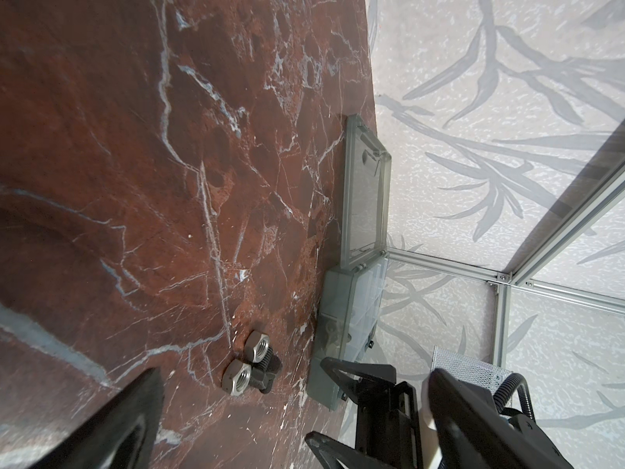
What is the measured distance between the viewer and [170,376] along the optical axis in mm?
163

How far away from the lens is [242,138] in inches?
7.26

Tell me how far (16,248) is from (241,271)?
0.133m

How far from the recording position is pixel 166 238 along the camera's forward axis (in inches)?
5.64

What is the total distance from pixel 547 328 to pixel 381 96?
0.798m

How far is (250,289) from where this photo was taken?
0.744ft

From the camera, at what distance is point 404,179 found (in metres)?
0.670

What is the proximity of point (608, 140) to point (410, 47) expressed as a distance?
13.33 inches

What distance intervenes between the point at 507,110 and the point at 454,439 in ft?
1.704

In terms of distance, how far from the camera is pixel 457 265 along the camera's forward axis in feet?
3.020

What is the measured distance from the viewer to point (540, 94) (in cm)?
41.3

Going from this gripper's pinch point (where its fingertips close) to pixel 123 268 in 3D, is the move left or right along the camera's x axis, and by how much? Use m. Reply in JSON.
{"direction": "left", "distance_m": 0.087}

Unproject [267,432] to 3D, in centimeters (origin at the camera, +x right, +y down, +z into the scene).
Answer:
(-5.4, 22.1, 31.1)

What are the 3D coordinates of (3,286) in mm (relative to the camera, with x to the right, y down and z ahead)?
(-110, 17, 87)

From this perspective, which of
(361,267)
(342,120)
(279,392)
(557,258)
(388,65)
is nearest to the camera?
(279,392)

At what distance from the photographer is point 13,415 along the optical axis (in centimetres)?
9.6

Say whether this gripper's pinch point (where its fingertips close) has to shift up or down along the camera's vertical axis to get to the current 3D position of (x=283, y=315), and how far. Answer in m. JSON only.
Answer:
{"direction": "down", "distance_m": 0.035}

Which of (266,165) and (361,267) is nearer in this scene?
(266,165)

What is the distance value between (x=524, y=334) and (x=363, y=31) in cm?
88.4

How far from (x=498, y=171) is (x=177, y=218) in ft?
2.054

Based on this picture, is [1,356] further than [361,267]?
No

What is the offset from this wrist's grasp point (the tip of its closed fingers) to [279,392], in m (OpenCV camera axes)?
(-0.035, 0.132, 0.228)

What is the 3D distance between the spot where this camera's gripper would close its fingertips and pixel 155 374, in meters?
0.049

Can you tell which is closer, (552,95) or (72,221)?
(72,221)

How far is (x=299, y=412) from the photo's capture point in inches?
16.01

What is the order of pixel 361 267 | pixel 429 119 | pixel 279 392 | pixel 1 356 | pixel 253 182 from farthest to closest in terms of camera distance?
pixel 429 119 → pixel 361 267 → pixel 279 392 → pixel 253 182 → pixel 1 356

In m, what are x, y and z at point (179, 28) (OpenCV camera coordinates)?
(-0.067, -0.097, 0.128)
